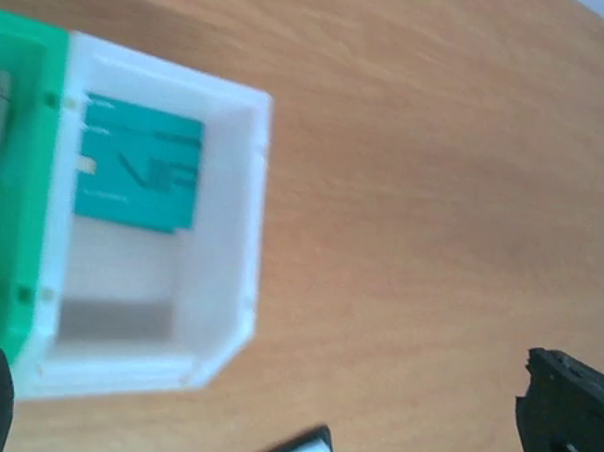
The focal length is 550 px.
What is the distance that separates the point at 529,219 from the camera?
0.670 meters

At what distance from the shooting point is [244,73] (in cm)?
40.4

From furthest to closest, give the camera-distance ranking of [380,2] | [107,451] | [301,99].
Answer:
[380,2] → [301,99] → [107,451]

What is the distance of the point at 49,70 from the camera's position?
238mm

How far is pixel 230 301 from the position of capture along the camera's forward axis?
315 millimetres

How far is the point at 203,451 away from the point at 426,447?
0.805 ft

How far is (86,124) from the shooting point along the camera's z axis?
0.994 feet

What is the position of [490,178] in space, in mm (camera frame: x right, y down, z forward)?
(208, -53, 617)

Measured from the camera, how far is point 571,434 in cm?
8.3

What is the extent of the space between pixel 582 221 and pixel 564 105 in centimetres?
15.9

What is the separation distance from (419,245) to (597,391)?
0.459 metres

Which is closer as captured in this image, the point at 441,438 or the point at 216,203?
the point at 216,203

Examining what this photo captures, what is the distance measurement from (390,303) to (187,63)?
277mm

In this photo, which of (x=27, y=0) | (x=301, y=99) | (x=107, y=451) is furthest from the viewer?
(x=301, y=99)

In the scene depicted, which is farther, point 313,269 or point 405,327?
point 405,327

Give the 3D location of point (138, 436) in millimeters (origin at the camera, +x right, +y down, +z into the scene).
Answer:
(-104, 133, 348)

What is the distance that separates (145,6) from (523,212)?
1.630 ft

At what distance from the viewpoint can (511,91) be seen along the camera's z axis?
2.146 ft

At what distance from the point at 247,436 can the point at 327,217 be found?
0.178m

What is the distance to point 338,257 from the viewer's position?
0.464 metres

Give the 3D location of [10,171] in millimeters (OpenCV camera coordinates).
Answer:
(-145, -27, 258)

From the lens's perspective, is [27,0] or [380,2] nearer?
[27,0]

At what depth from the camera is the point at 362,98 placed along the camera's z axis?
487 mm
